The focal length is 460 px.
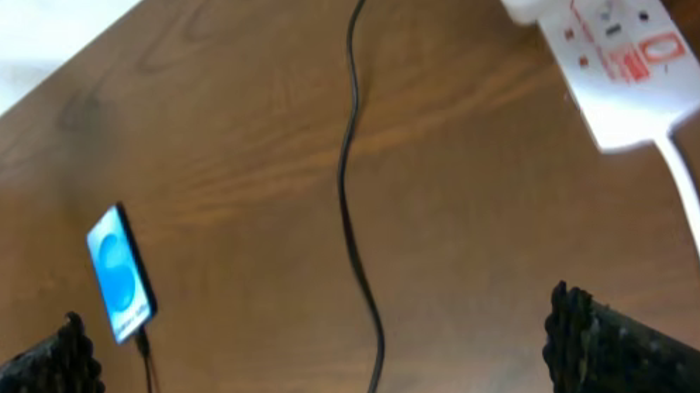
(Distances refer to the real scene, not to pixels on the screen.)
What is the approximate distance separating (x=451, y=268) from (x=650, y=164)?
0.14 meters

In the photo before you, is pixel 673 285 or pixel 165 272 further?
pixel 165 272

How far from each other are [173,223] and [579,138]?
40.5cm

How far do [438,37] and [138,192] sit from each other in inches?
15.44

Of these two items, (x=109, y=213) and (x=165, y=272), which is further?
(x=109, y=213)

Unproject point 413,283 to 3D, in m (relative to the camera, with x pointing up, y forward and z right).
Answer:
(-0.068, 0.366, 0.048)

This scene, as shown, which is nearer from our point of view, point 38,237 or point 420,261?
point 420,261

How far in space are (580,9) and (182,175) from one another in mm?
410

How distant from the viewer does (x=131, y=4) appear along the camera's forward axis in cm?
60.6

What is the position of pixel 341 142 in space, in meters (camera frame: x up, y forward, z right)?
(0.049, 0.415, -0.008)

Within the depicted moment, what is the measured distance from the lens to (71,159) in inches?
24.67

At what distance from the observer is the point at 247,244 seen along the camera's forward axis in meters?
0.45

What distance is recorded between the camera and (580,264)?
1.033ft

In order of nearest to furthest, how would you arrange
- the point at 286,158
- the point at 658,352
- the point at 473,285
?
the point at 658,352 → the point at 473,285 → the point at 286,158

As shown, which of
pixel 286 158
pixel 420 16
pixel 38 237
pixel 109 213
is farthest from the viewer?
pixel 38 237

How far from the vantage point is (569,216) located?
1.056 feet

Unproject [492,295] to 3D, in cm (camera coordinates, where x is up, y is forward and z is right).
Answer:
(-7.0, 33.7, 10.0)

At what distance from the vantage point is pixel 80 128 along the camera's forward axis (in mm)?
626

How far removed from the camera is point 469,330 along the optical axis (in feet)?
1.12

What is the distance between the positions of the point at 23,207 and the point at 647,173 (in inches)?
31.33

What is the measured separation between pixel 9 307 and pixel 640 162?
80.8 centimetres

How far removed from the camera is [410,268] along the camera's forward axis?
0.37m

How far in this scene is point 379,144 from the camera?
39.6cm
